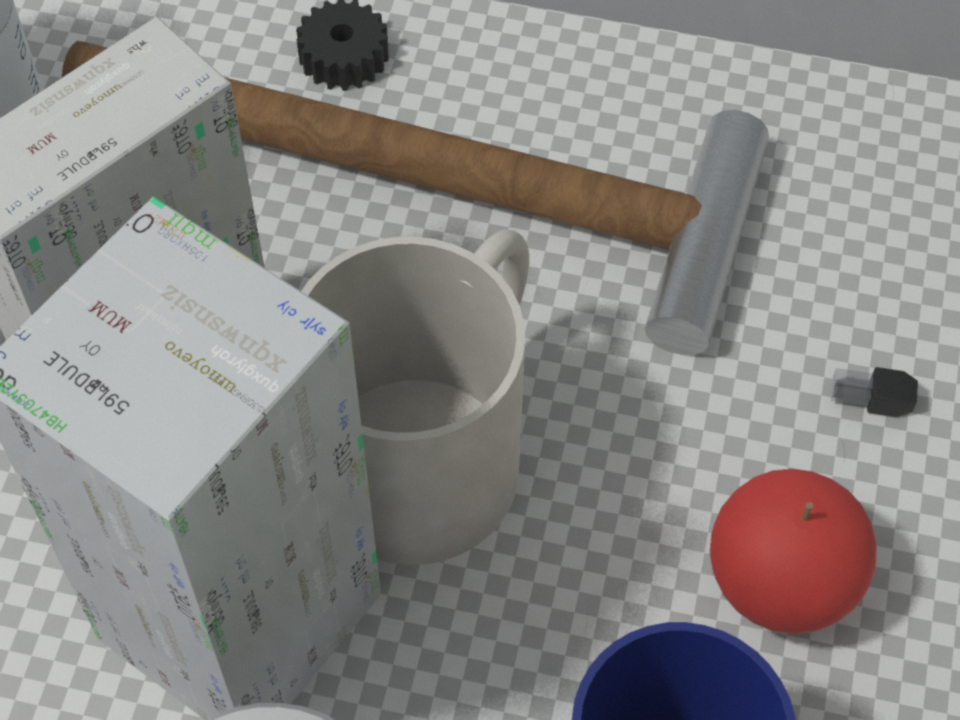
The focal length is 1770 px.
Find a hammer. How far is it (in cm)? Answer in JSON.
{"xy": [542, 188], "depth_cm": 74.0}
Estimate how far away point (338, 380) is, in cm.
51.9
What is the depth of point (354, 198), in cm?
76.6
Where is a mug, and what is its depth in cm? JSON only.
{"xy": [433, 377], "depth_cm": 71.2}
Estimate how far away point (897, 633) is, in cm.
66.4
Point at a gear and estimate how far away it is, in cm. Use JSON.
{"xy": [342, 44], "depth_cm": 78.9}
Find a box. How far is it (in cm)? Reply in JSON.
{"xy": [196, 462], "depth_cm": 47.8}
